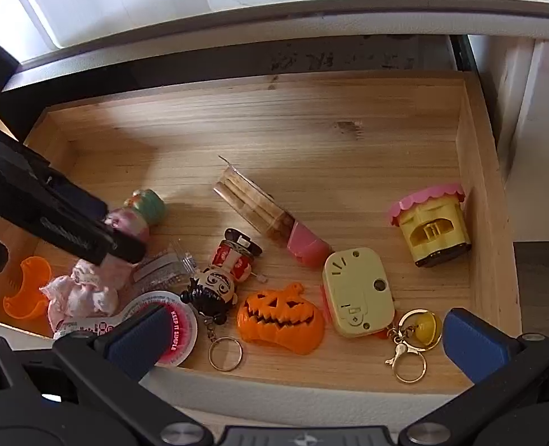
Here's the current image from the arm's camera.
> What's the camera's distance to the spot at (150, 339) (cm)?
Close to 11.1 cm.
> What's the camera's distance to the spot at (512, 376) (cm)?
Close to 6.9 cm.
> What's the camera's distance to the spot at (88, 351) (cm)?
Close to 8.3 cm.
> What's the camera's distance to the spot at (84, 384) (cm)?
Close to 6.9 cm.
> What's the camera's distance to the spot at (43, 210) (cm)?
Close to 20.5 cm.
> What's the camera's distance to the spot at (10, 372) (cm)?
Close to 6.8 cm.
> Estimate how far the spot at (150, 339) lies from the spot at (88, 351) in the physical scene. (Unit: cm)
About 2.9 cm.
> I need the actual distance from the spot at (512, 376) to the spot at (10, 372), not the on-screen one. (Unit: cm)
roughly 10.0 cm
